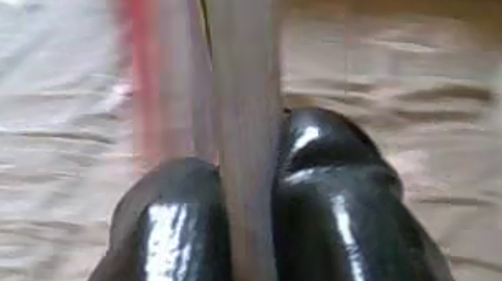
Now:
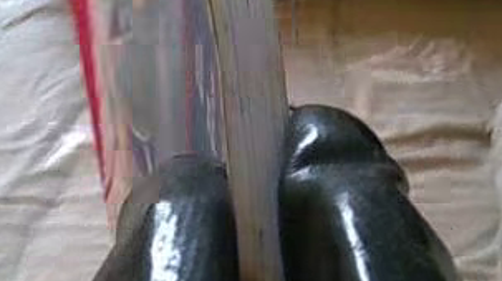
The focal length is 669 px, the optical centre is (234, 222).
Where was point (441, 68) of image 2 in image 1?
[449, 43]
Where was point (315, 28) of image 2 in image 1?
[338, 6]
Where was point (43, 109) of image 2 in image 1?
[94, 65]
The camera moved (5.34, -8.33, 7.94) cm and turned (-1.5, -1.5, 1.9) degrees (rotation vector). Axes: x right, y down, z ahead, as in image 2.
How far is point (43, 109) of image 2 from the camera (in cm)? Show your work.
Match in image 1: (94, 65)
Lens distortion: small
With the camera's turn undone = (94, 65) rotated by (1.5, 1.5, -1.9) degrees = (106, 52)
Parallax in x = 106 − 43 = 63 px
Pixels from centre = 106 − 234 = -128 px
Depth = (focal length × move right − pixels from centre × move ahead) ÷ parallax = (669 × 5.34 − (-128) × 7.94) ÷ 63 = (3572.46 − (-1016.32)) ÷ 63 = 4588.78 ÷ 63 = 72.8 cm
